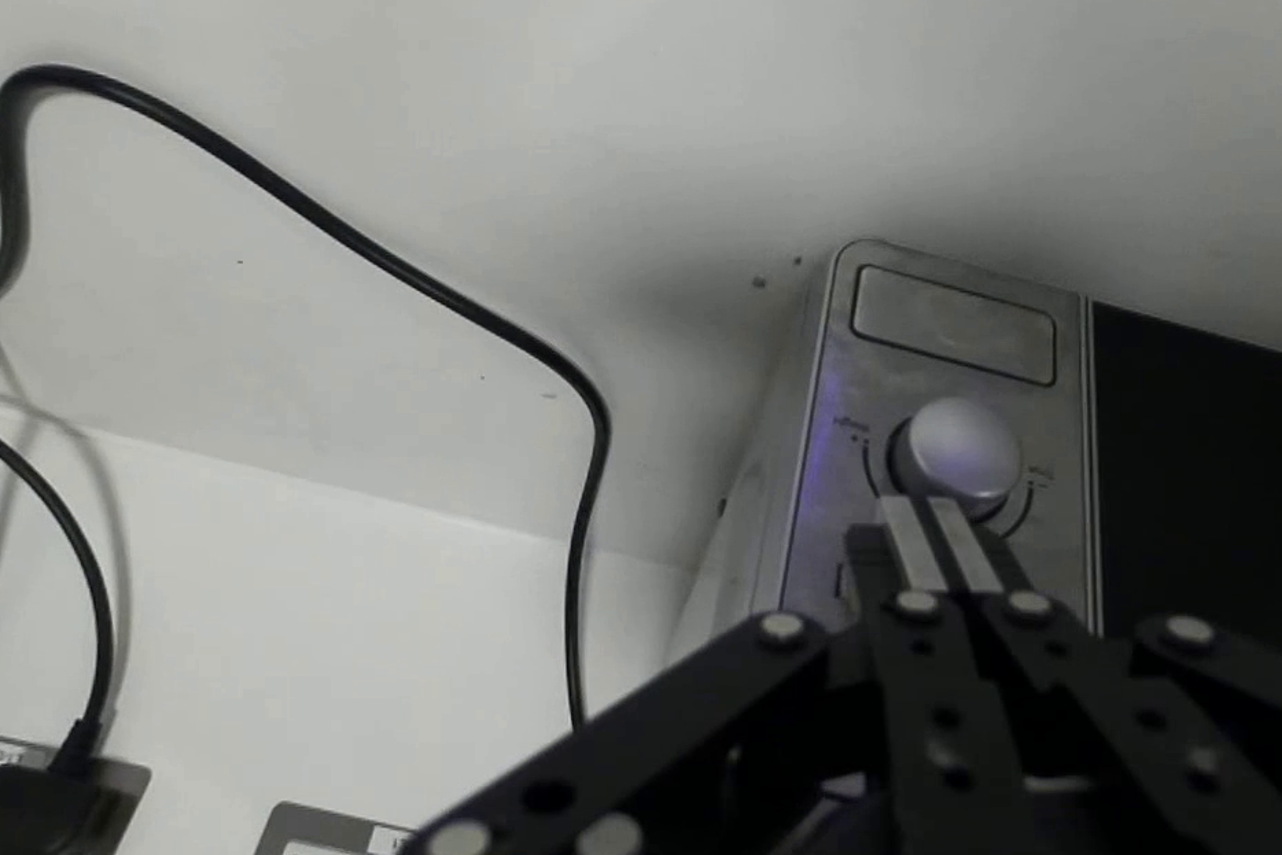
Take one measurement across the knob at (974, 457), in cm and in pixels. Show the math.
Physical span ~ 3.0 cm
Edges: (904, 432), (1020, 474)
Span in the image = sqrt((1020 - 904)**2 + (474 - 432)**2) = 123 px
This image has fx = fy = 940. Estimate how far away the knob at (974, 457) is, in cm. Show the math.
Depth = focal length * physical span / span in the image = 940 * 3.0 / 123 = 22.9 cm
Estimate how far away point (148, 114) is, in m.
0.299
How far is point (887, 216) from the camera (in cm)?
28.7
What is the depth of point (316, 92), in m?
0.285
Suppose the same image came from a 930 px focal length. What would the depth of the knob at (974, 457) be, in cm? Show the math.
Depth = focal length * physical span / span in the image = 930 * 3.0 / 123 = 22.7 cm
